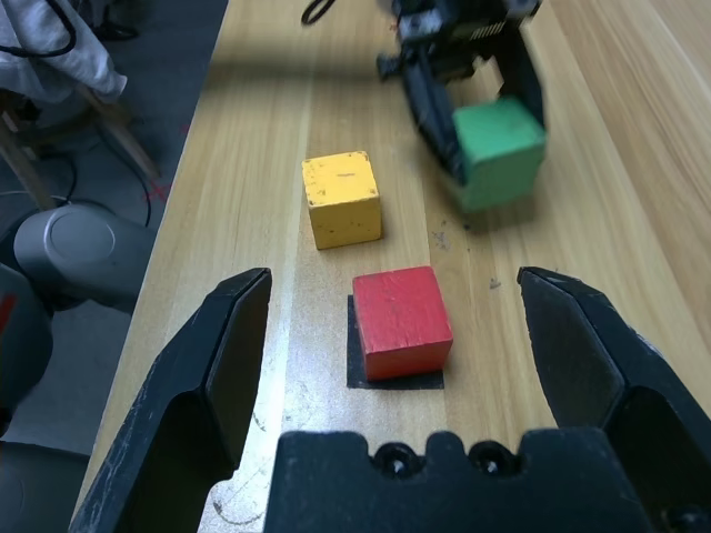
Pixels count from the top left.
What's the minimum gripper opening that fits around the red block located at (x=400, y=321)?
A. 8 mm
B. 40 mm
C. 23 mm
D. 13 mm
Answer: B. 40 mm
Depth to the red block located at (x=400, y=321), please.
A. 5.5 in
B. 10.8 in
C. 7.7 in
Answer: C. 7.7 in
